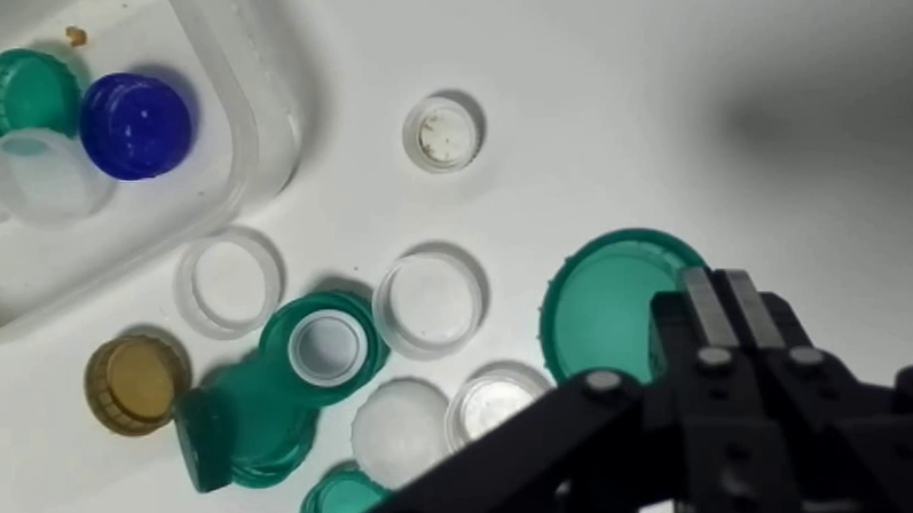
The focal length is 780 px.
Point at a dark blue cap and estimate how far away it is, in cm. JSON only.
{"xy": [134, 108], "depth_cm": 29.8}
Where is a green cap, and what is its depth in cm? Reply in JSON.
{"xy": [26, 91], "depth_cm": 30.5}
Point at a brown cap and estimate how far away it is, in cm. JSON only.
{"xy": [139, 377], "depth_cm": 31.7}
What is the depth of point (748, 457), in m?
0.10
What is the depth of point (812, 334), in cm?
27.8
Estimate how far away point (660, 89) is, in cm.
27.8
